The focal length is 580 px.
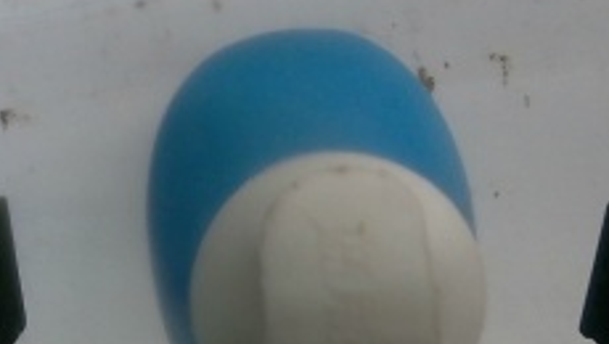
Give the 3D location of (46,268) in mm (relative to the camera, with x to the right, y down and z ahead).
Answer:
(-115, 43, 243)

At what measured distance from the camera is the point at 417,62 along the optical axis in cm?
25.2

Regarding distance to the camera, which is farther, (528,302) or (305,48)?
(528,302)

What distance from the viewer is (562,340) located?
0.875 ft

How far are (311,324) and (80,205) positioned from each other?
0.695ft

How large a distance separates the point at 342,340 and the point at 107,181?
0.684ft

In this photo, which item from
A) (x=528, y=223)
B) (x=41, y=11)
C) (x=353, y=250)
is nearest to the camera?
(x=353, y=250)

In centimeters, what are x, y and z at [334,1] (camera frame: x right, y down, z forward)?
(1.2, -7.1, 24.7)

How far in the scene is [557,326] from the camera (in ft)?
0.873

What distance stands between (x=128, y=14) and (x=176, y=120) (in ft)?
0.163

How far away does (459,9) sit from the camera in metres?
0.252

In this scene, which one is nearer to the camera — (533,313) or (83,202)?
(83,202)

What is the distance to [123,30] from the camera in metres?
0.239

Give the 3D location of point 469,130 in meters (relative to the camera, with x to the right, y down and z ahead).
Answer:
(0.070, -0.017, 0.256)

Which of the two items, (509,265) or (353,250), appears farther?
(509,265)

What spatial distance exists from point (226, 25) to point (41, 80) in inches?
3.26

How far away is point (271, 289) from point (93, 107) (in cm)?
20.9

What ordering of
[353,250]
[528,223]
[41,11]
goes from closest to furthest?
[353,250] → [41,11] → [528,223]

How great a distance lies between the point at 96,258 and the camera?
9.63 inches

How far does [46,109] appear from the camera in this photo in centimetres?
23.8

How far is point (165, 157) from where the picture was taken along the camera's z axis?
237mm

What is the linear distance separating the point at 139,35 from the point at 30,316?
0.437 ft

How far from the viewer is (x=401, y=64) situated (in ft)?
0.822
